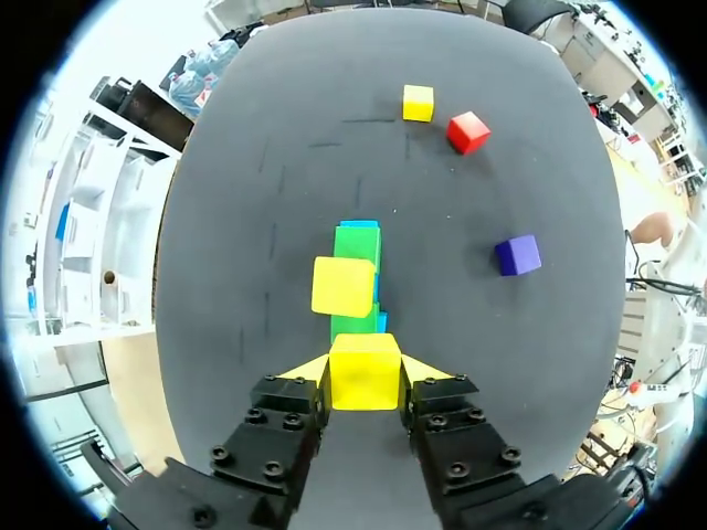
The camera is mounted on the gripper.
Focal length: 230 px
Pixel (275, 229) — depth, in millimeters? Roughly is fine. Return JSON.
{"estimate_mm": 223}

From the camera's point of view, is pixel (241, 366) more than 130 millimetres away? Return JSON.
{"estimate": true}

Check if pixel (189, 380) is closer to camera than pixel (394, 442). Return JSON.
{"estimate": false}

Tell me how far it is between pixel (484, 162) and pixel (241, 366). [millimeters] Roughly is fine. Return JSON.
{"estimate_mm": 343}

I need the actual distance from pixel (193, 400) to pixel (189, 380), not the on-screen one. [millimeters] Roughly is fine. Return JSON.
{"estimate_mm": 32}

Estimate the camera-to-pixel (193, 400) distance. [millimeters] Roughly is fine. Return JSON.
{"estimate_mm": 225}

